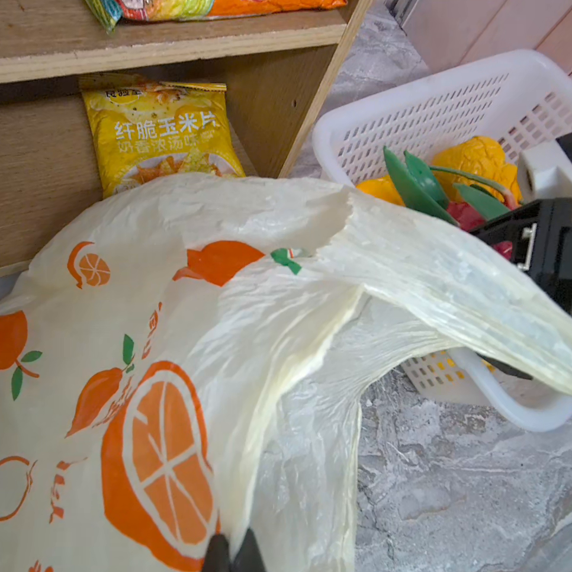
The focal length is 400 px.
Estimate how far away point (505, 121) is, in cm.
46.2
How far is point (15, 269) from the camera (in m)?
0.306
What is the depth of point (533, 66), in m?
0.423
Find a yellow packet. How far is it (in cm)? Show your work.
Location: (161, 130)
Endpoints: (93, 137), (226, 115)
Size in pixels = √((226 - 93)² + (137 - 115)²) = 135 px
True size ≈ 11.9 cm
Depth = focal length × true size / size in pixels = 400 × 11.9 / 135 = 35.3 cm
